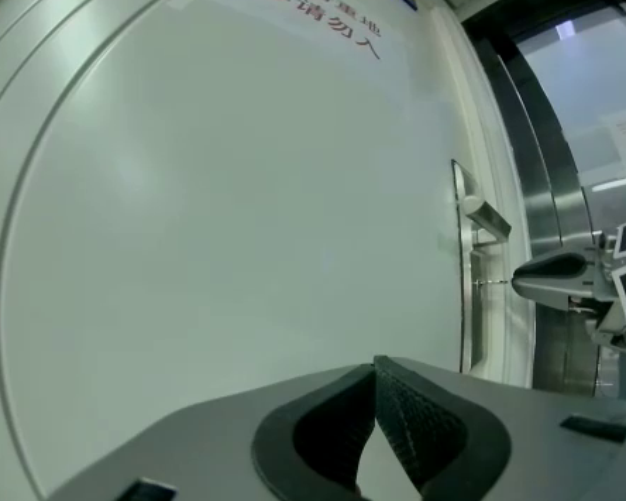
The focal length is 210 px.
Operator: I want to know how far the spot at (x=495, y=223) is from the camera. (in inches)
Robot: 7.1
Operator: The spot at (x=454, y=227) further away than the spot at (x=460, y=81)?
Robot: no
Operator: Which is closest to the camera between the spot at (x=415, y=409) and the spot at (x=306, y=361)?
Robot: spot at (x=415, y=409)
Operator: Depth reading at the spot at (x=333, y=195) in inches?
Robot: 6.8
Operator: what is distance between the spot at (x=454, y=227) and the spot at (x=306, y=361)
(in inches)
Robot: 10.1
Operator: What depth would a depth sensor at the camera report for the spot at (x=384, y=333) in inches?
Robot: 6.8
Operator: how far apart the spot at (x=460, y=81) and the spot at (x=384, y=333)
(in inches)
Robot: 24.1
Operator: What is the Euclidean distance between the spot at (x=333, y=195) and the spot at (x=415, y=409) in inches?
Robot: 6.1
